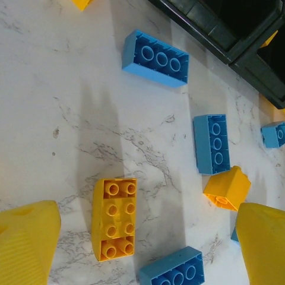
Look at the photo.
> Measure the sideways offset of the oblong yellow brick at [114, 218] from the jaws. Give it in cm. Return JSON. Count right as positive.
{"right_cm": -2.7}
> vertical gripper-frame offset to the oblong yellow brick at [114, 218] in cm? Return JSON. Use signs: + is down.
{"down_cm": 7.1}
> how far is the oblong yellow brick at [114, 218] in front of gripper along the direction its pointing
Give it in cm. Return JSON.
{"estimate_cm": 6.1}
